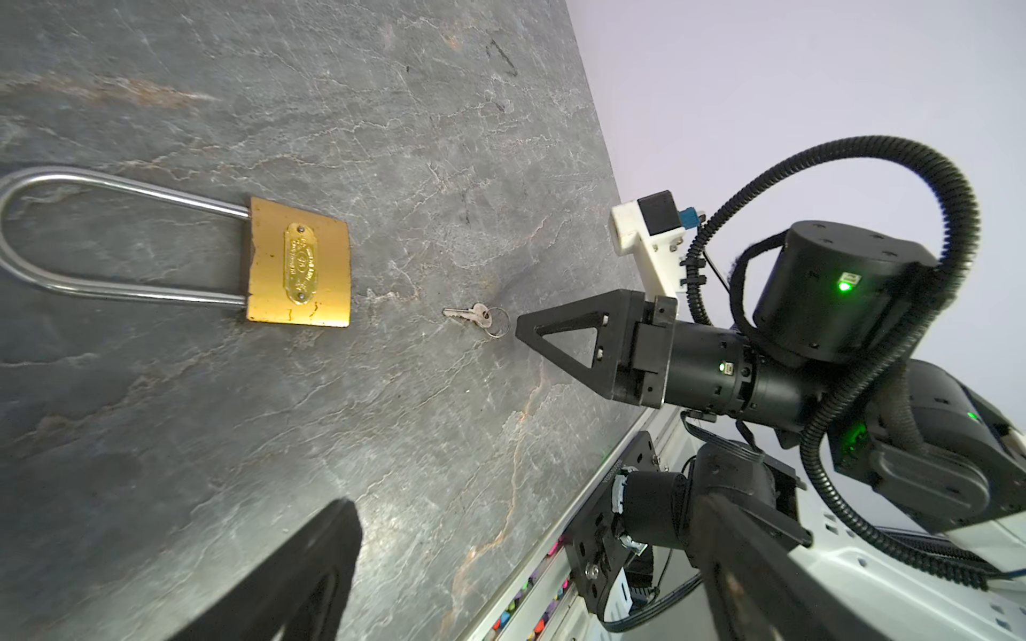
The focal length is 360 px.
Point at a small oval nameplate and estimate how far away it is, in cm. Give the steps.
Position in the image: (301, 271)
Endpoints: (300, 224), (300, 304)
Span in pixels = 304 - 224 = 80 px
Actual span ≈ 3.9 cm
Depth = focal length * actual span / span in pixels = 360 * 3.9 / 80 = 17.6 cm
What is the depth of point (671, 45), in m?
0.537
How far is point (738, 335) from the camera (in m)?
0.234
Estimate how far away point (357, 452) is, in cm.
19.3
